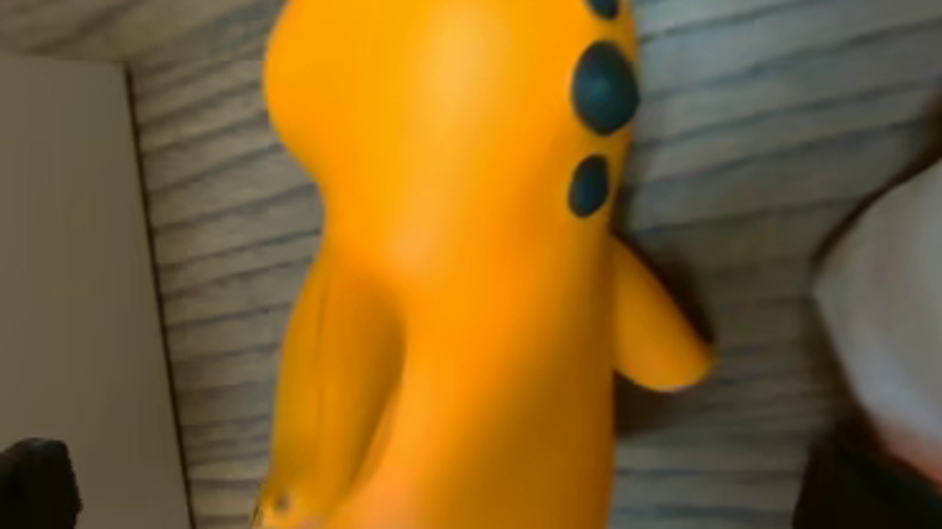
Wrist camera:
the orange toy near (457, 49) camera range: 12 centimetres.
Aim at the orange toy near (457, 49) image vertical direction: Up.
